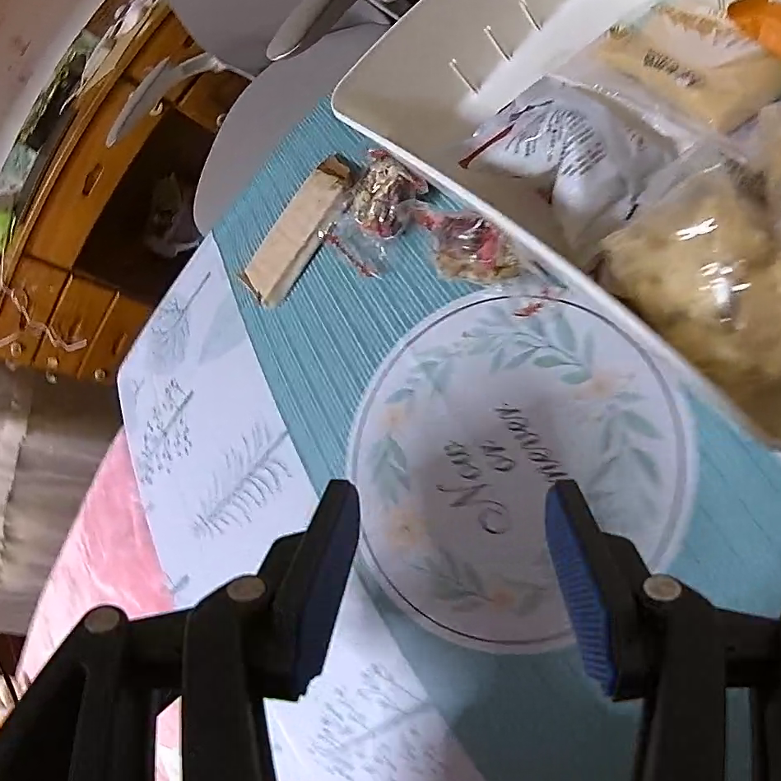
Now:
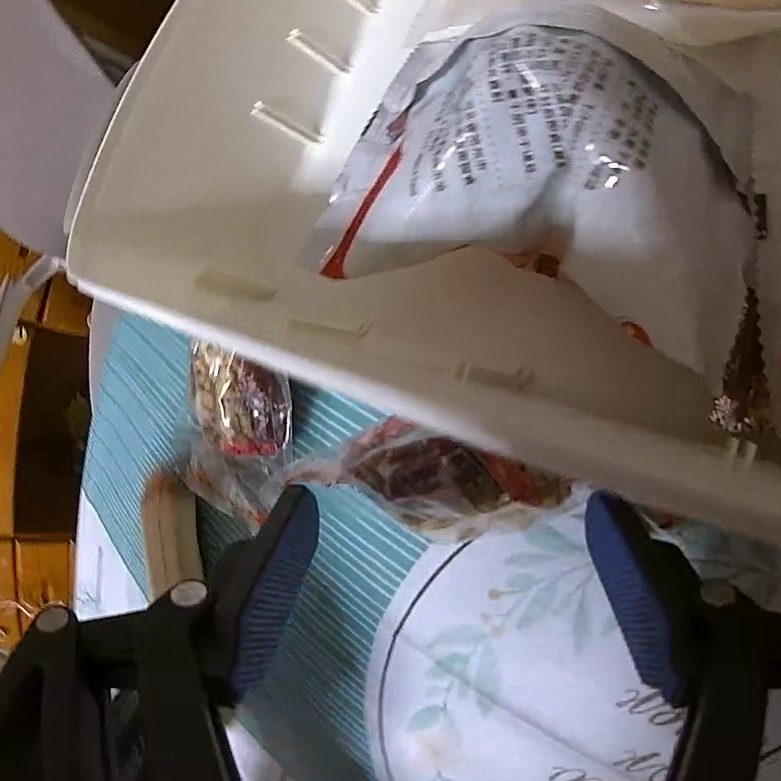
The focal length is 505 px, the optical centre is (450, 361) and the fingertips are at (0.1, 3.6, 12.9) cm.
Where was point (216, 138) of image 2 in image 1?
[424, 68]
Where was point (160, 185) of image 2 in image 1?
[389, 85]
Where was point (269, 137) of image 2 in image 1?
[452, 79]
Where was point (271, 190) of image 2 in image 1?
[442, 106]
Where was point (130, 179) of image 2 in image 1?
[373, 74]
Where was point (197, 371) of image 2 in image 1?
[366, 181]
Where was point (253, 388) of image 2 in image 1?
[395, 200]
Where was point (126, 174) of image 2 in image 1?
[376, 74]
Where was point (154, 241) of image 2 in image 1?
[376, 113]
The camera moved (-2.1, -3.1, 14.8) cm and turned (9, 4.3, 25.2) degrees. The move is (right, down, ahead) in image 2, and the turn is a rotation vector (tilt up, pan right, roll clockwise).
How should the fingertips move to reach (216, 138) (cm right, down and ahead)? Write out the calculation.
Match in image 1: (424, 68)
Lens distortion: too large to triangulate
Depth by eye ≈ 16.2 cm
Right of the camera ≈ -8.9 cm
Down from the camera ≈ -8.4 cm
From the fingertips = (right, down, depth) − fingertips = (-8.9, -8.4, 16.2) − (0.1, 3.6, 12.9) = (-9.0, -12.0, 3.3) cm
Between the fingers? no
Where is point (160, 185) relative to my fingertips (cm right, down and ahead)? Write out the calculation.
Match in image 1: (389, 85)
Lens distortion: too large to triangulate
Depth by eye ≈ 14.9 cm
Right of the camera ≈ -10.3 cm
Down from the camera ≈ -6.2 cm
From the fingertips = (right, down, depth) − fingertips = (-10.3, -6.2, 14.9) − (0.1, 3.6, 12.9) = (-10.4, -9.8, 2.0) cm
Between the fingers? no
